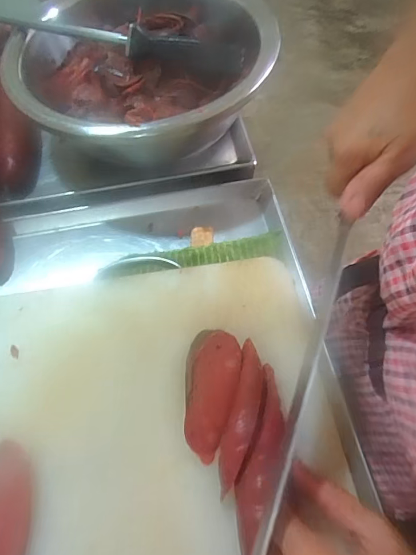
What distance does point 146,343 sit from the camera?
348mm

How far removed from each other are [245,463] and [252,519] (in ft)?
0.100

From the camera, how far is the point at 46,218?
1.390 feet

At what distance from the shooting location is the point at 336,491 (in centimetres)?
27.4

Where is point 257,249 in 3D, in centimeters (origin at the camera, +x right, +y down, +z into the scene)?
(5.0, -3.2, 41.2)

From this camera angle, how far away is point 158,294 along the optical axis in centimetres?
36.6

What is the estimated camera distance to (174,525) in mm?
304

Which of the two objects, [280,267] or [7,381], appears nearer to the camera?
[7,381]

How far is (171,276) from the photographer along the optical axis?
376 millimetres

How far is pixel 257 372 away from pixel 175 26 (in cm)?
37.5

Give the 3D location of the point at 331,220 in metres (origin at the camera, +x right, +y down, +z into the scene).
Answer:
(0.433, -0.213, 1.422)

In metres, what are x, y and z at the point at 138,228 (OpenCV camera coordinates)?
(-0.077, -0.057, 0.430)

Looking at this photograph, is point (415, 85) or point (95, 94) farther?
point (95, 94)

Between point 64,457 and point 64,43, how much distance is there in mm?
442

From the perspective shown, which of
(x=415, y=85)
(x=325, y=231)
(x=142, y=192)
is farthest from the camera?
(x=325, y=231)

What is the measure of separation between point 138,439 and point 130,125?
257 millimetres

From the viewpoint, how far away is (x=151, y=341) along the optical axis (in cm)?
34.9

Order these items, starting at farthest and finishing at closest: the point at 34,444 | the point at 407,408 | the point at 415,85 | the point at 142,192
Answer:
the point at 142,192
the point at 34,444
the point at 415,85
the point at 407,408

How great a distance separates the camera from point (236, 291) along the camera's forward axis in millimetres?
373

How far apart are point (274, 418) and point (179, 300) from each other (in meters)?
0.126

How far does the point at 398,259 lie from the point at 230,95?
0.223m

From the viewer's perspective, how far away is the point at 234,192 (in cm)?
44.3
